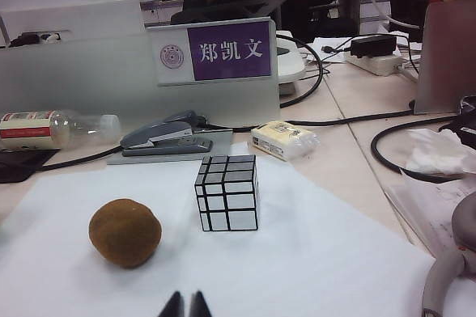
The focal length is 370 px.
<question>From fingertips to the black-and-white cube, what's the distance? Tell me briefly.</question>
<answer>25.9 centimetres.</answer>
<question>How much approach distance remains between the fingertips and the kiwi? Tell me briefly.</question>
<answer>17.9 centimetres along the approach axis.</answer>
<question>From the jaws, how far left or right is the kiwi? Tell me briefly.</question>
<answer>It's 8.0 centimetres to the left.</answer>
